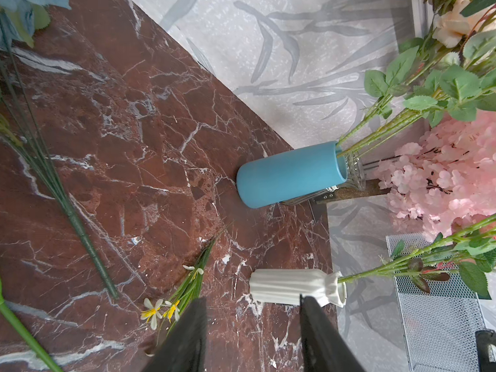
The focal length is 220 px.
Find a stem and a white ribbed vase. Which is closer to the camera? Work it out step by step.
Stem: at (5, 310), depth ≈ 19.3 cm
White ribbed vase: at (278, 286), depth ≈ 40.0 cm
Comparison: 19.3 < 40.0
Closer: stem
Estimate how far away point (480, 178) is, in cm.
47.5
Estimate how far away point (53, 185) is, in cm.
23.9
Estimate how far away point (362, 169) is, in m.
0.551
